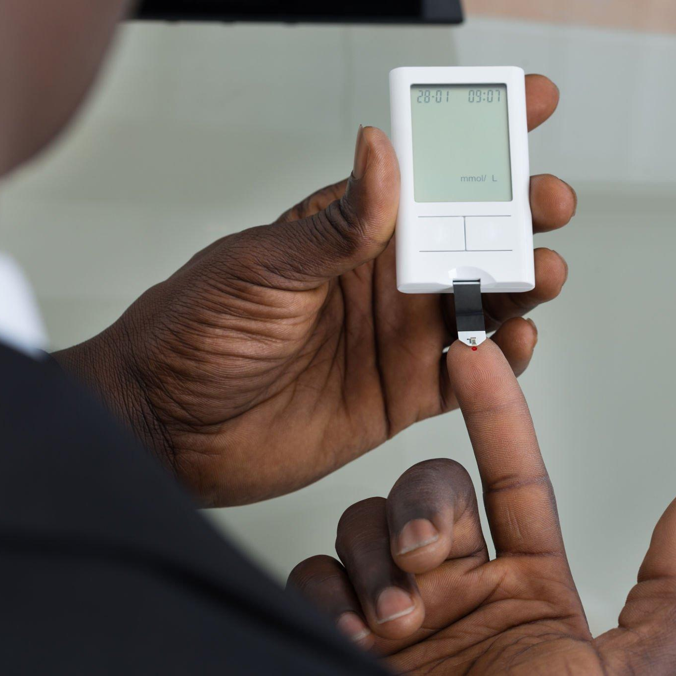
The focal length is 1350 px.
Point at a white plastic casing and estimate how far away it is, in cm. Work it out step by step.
Location: (473, 222)
Edges: (455, 68), (467, 279)
Span in pixels = √((467 − 455)² + (279 − 68)²) = 211 px
Physical span ≈ 8.1 cm
Distance from the camera = focal length × physical span / span in pixels = 1350 × 8.1 / 211 = 51.8 cm
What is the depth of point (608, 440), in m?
0.590
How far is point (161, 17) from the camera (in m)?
0.776
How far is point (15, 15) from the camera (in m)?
0.307
